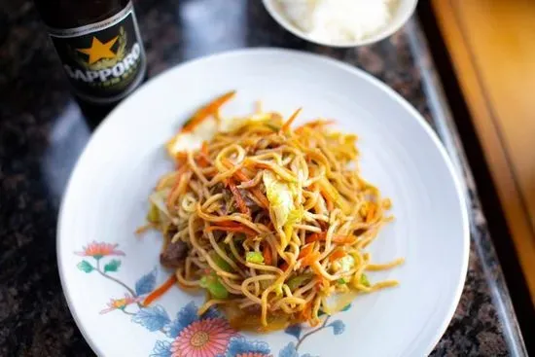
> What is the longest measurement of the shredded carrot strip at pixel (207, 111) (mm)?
Approximately 46 mm.
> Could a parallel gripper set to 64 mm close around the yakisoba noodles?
No.
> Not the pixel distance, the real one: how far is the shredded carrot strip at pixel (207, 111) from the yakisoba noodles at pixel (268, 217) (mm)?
Approximately 113 mm.
